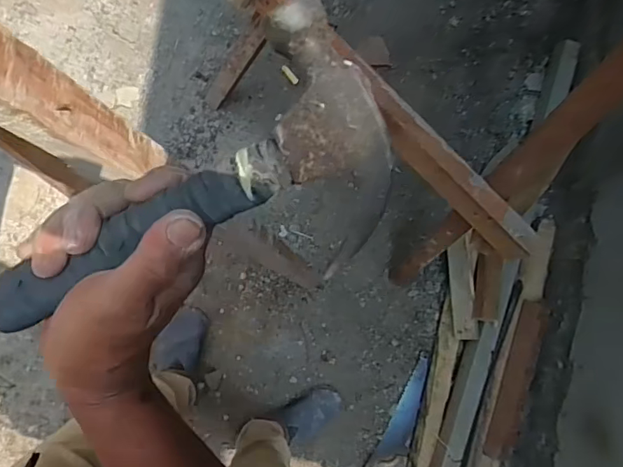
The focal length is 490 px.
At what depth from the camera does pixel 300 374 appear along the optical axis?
1.265 metres

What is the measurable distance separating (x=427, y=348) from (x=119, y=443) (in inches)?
44.96

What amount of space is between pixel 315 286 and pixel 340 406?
31.9 centimetres

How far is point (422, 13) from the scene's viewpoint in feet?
4.759

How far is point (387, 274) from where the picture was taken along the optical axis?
1.317 meters

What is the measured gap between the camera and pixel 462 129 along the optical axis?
4.734 ft

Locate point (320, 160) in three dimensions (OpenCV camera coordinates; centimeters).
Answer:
(0.4, -3.4, 22.9)

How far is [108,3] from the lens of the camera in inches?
50.29

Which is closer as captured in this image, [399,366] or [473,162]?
[399,366]

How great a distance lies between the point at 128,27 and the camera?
1.284 metres

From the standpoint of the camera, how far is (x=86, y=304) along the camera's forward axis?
23.7 cm

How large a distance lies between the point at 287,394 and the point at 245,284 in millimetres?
305

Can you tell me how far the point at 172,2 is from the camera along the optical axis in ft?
4.308

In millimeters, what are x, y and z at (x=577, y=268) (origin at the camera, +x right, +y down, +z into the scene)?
(706, 94, 1324)

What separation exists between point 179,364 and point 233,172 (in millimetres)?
1030

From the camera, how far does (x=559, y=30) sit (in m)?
1.590

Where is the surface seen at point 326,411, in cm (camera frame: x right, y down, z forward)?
(3.7, 45.7, 124.6)

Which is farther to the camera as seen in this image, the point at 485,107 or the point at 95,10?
the point at 485,107

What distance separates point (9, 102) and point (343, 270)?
1021 mm

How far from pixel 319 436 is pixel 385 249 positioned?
51.9 centimetres

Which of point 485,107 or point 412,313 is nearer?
point 412,313
